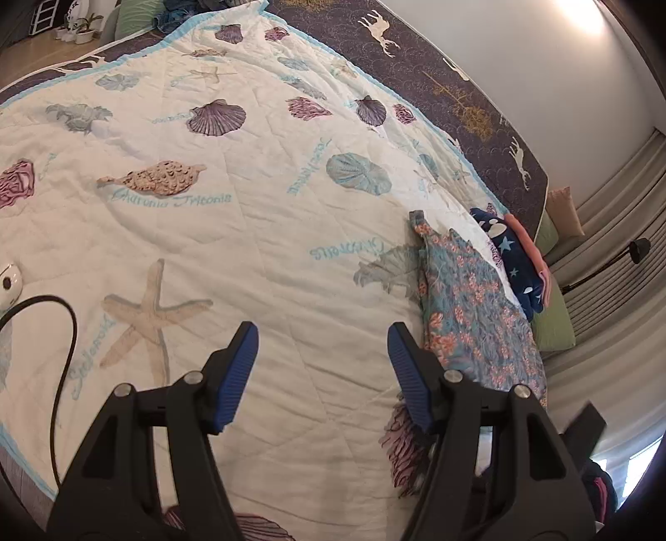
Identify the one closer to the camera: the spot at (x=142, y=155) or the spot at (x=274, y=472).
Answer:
The spot at (x=274, y=472)
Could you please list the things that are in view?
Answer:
In view are a gripper, a printed quilt, a floral cloth, folded fabrics, pillows, a black cable, a curtain, a lamp and a wall.
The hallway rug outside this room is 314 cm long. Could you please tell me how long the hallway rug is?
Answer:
The hallway rug is 314 cm long.
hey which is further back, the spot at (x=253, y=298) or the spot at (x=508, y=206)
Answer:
The spot at (x=508, y=206)
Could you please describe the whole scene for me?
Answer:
A robot gripper with two dark fingers and blue pads is held over a bed or similar surface covered by a pale quilt printed with sea creatures and shells. Folded fabrics and pillows lie along the right side, near a beige curtain and a black lamp. A dark purple cloth with pale animal figures shows beyond the quilt's light blue edge.
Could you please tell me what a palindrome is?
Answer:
A palindrome is a word or phrase that reads the same forwards and backwards, such as "level".
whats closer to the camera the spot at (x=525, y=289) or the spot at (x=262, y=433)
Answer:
The spot at (x=262, y=433)
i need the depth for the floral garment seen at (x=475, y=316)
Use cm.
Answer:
30.0 centimetres
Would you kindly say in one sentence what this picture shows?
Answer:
The picture shows a gripper above a sea-themed quilt in a room, with some folded fabrics and pillows off to one side.
